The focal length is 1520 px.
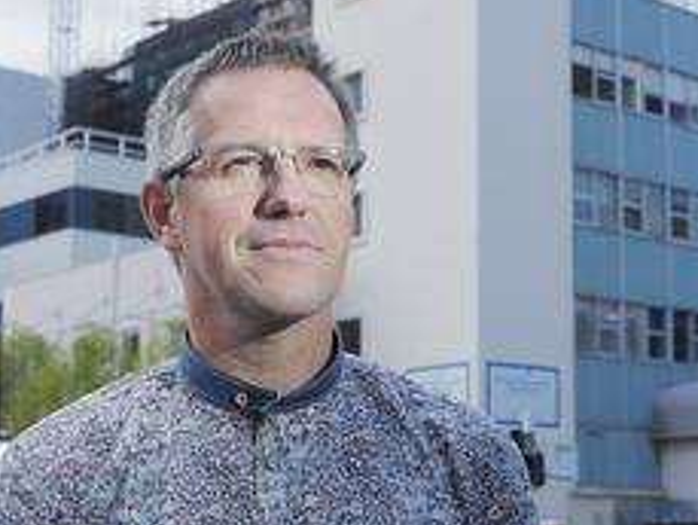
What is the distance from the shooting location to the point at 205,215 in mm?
2369

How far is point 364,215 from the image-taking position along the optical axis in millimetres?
37901

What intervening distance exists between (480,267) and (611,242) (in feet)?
15.4

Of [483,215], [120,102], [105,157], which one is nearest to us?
[483,215]

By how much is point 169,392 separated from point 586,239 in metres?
35.5

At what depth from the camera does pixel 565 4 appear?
123 ft

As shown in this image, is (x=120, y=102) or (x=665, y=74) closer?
(x=665, y=74)

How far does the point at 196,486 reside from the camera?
7.16 ft

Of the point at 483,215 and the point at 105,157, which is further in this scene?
the point at 105,157

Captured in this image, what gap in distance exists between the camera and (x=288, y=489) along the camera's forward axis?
2181 millimetres

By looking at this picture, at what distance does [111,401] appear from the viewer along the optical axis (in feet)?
7.65

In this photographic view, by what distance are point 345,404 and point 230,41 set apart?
1.99ft

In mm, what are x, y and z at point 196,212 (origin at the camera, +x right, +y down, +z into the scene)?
(-232, -76, 2384)

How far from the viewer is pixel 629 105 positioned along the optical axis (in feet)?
127

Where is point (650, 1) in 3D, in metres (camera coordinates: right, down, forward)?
(7.83, -6.77, 39.38)

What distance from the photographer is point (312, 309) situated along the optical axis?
2.31 metres

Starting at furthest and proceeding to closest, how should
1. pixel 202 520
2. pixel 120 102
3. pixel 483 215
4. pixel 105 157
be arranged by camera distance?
pixel 120 102, pixel 105 157, pixel 483 215, pixel 202 520

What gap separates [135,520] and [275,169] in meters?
0.58

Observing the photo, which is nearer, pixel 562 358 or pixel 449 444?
pixel 449 444

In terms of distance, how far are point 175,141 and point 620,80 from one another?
37.1 m

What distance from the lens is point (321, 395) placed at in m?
2.33

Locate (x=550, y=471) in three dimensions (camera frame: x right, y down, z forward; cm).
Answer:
(373, 388, 2799)

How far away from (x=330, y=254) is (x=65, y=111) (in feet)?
256
